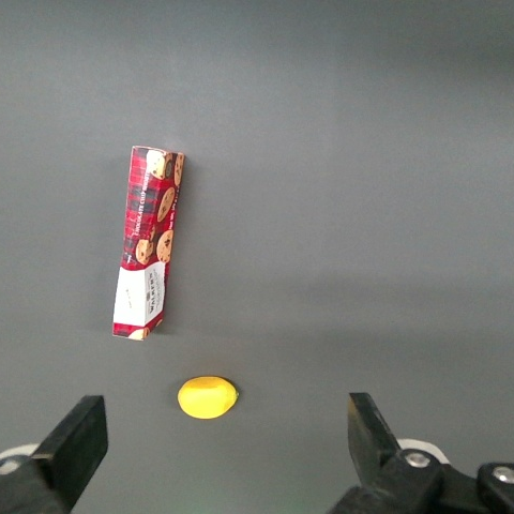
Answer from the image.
The box has a depth from the camera of 46.8 cm.
End to end, the box spans about 22.8 cm.
